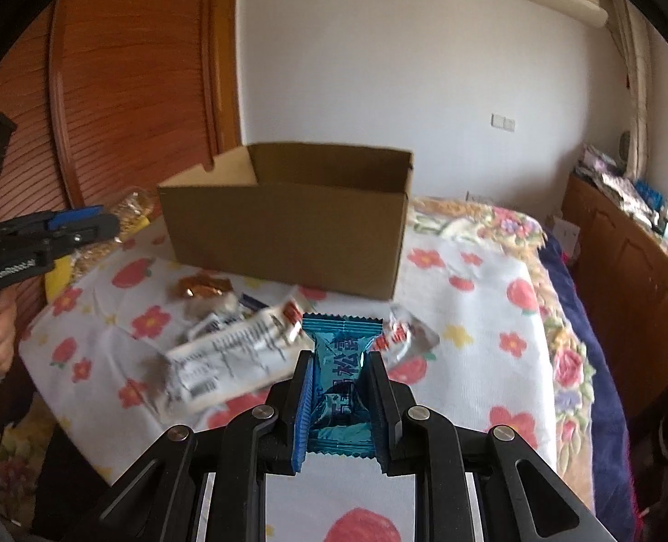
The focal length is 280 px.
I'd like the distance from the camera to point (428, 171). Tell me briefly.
I'd say 1799 mm.

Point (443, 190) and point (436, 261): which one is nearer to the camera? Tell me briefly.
Point (436, 261) is in front.

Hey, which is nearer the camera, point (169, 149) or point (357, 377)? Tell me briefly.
point (357, 377)

